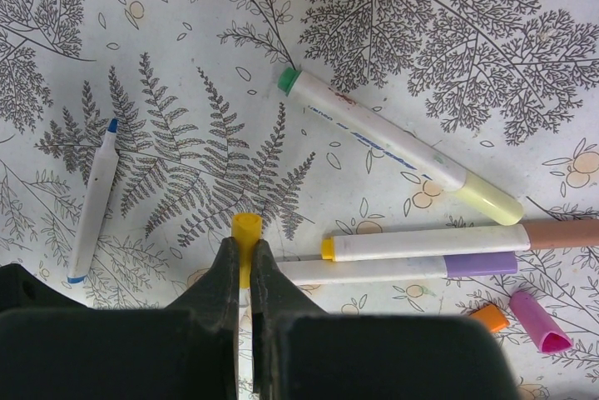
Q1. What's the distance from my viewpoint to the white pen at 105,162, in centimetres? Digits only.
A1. 19.1

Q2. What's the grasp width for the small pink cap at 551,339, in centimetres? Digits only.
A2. 1.2

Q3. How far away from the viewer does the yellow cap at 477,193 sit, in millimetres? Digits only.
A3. 157

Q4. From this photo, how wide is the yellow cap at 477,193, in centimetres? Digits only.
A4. 1.2

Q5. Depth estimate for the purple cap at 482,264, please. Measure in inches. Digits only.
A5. 6.7

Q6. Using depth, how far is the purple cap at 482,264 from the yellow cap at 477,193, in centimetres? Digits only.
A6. 3.7

